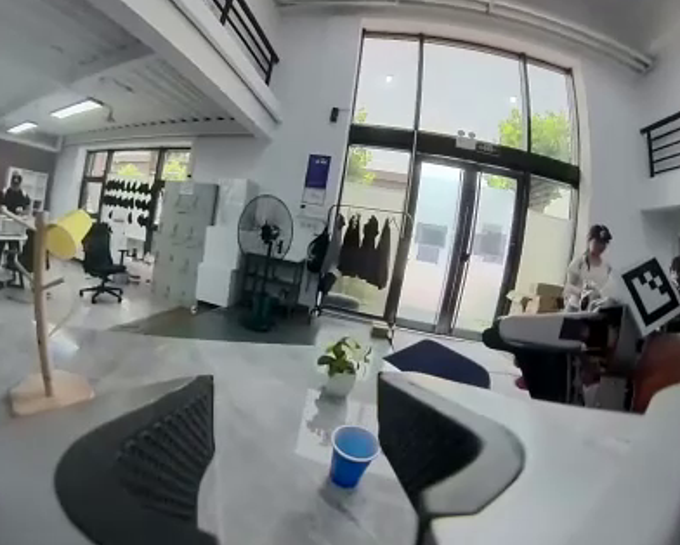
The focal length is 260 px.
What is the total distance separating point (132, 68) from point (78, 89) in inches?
44.40

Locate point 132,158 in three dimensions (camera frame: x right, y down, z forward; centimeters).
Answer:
(-398.9, -218.3, 383.2)

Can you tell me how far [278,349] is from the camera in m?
0.769

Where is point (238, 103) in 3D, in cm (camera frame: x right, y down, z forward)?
(-104.6, -181.1, 231.3)

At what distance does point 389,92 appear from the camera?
131.59 inches

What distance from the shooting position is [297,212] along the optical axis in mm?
3379

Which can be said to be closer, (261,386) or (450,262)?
(261,386)

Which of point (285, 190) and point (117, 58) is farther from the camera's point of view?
point (285, 190)

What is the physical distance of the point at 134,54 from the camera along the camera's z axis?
138.8 centimetres

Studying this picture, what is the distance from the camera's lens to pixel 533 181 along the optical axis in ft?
10.783

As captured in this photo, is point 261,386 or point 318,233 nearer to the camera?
point 261,386

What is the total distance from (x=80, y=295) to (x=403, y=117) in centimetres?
529.5

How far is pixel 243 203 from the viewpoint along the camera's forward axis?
311.3 centimetres

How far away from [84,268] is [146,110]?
8.297 feet

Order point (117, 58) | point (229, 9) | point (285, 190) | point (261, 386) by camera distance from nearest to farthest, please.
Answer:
1. point (261, 386)
2. point (117, 58)
3. point (229, 9)
4. point (285, 190)

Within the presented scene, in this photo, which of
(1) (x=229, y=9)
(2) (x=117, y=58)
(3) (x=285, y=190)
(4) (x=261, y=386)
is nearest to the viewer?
(4) (x=261, y=386)

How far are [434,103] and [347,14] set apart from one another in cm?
199.4

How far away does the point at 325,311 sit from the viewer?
3.790 meters

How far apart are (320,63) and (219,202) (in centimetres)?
254.2

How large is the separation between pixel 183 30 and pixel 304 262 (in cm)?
280.7

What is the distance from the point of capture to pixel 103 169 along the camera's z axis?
3.807m

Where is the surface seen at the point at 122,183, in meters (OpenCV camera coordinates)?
(-4.229, -1.709, 3.877)

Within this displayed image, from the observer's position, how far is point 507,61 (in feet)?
10.226
